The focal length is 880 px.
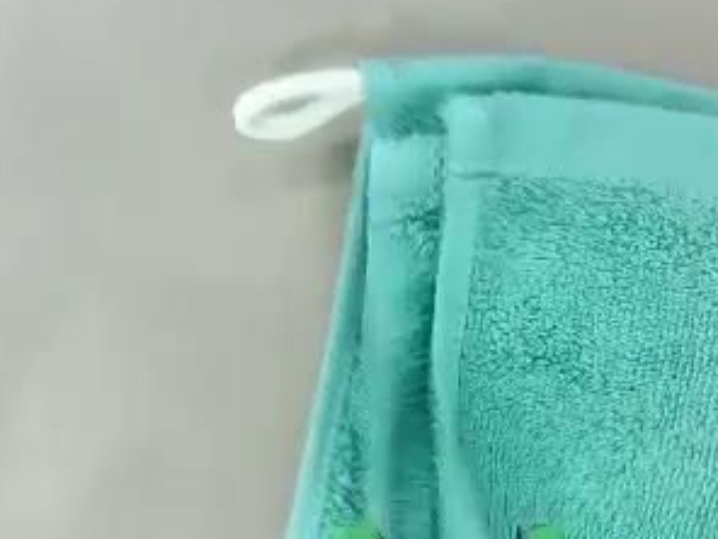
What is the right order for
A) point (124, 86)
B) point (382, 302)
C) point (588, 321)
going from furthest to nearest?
point (124, 86), point (382, 302), point (588, 321)

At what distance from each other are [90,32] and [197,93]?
40mm

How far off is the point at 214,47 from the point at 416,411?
0.110m

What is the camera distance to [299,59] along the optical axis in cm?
22.2

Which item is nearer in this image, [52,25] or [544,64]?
[544,64]

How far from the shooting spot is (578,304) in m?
0.181

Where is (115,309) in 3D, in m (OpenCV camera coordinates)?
(-0.070, 0.011, 0.245)

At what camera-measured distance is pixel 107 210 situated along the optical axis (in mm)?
243

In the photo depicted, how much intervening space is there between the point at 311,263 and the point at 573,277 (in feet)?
0.238

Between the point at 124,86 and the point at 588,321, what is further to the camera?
the point at 124,86

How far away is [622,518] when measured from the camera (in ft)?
0.587

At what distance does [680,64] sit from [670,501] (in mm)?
101

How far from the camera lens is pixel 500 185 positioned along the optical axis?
19.0 cm

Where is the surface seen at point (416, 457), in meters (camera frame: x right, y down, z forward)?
(0.012, 0.042, 0.192)

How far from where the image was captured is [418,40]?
21.3 centimetres

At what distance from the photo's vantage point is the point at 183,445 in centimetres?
24.4

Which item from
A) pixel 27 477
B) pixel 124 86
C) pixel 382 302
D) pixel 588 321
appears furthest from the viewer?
pixel 27 477

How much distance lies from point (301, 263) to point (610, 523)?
0.331ft

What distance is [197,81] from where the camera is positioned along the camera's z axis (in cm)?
23.1

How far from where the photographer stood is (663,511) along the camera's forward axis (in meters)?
0.177

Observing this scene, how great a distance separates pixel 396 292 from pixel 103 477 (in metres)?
0.117

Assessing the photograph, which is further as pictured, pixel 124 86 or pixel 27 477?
pixel 27 477

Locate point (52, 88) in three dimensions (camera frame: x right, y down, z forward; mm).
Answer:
(-90, -53, 244)
